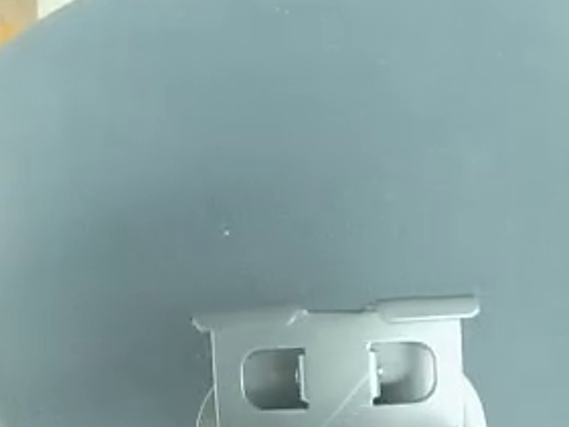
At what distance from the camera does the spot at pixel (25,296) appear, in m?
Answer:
0.232
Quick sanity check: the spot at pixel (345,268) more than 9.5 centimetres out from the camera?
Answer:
Yes
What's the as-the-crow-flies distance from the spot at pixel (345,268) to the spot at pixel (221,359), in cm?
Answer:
12.4
